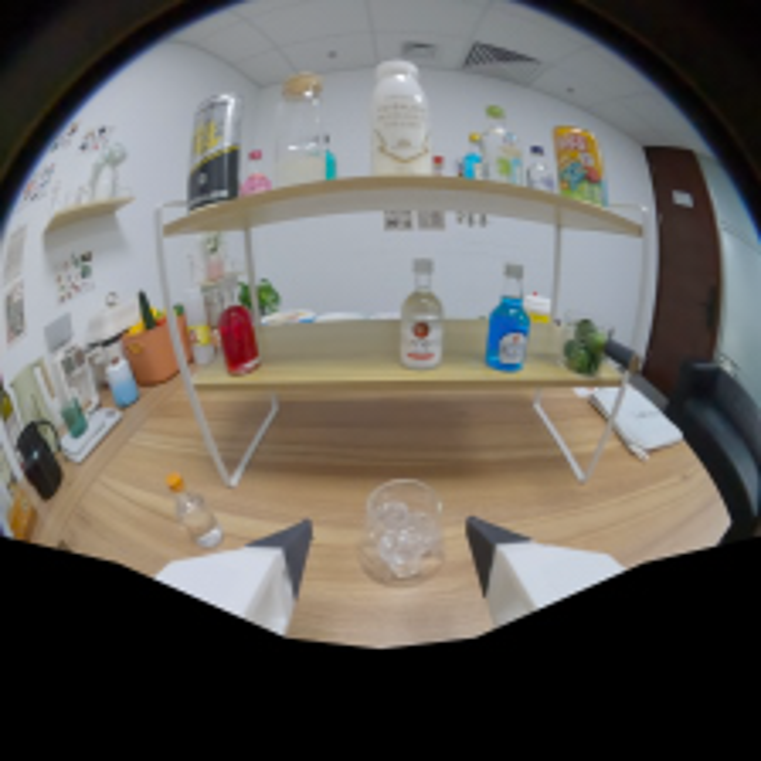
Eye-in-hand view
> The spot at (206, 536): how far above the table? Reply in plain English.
Relative to the table, the height of the spot at (206, 536) is 2.4 cm.
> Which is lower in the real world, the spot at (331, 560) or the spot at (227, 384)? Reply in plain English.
Of the spot at (331, 560) and the spot at (227, 384), the spot at (331, 560) is lower.
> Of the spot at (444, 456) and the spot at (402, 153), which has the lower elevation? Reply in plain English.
The one that's lower is the spot at (444, 456).
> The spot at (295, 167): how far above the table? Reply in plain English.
The spot at (295, 167) is 35.3 cm above the table.
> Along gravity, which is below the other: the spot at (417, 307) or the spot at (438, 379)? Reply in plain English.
The one that's lower is the spot at (438, 379).
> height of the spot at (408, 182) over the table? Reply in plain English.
The spot at (408, 182) is 32.3 cm above the table.
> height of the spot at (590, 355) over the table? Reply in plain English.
The spot at (590, 355) is 18.3 cm above the table.
